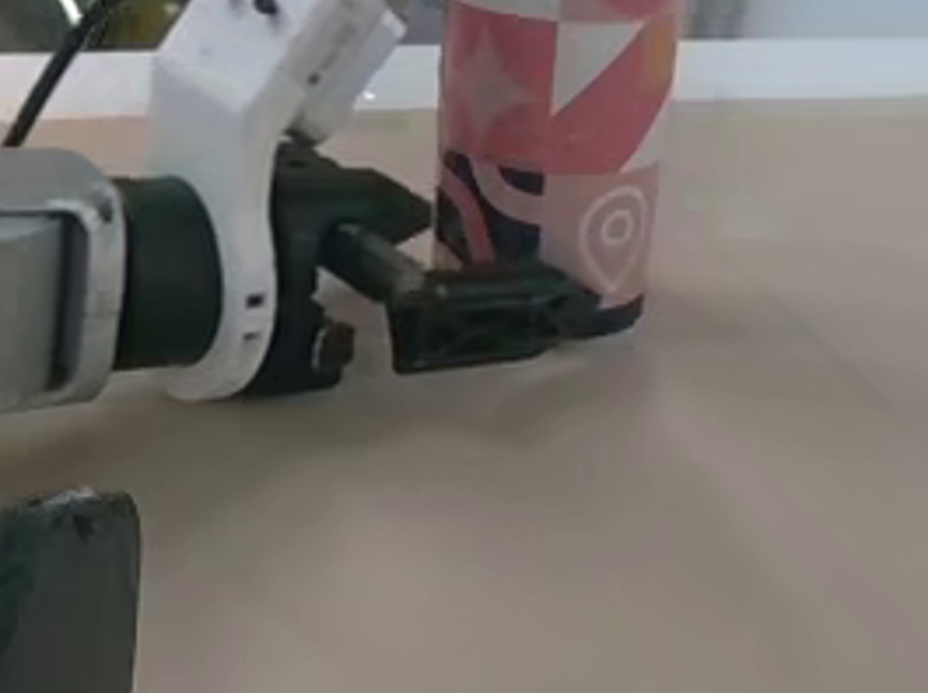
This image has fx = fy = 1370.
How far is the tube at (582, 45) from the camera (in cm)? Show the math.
Real span ≈ 6.5 cm
Opposite edges: (447, 36), (678, 52)
Apparent span = √((678 - 447)² + (52 - 36)²) = 232 px
Distance from the camera = focal length × real span / apparent span = 1370 × 6.5 / 232 = 38.4 cm
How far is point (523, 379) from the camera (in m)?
0.39
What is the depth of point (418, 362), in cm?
37.1
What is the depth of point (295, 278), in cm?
35.6
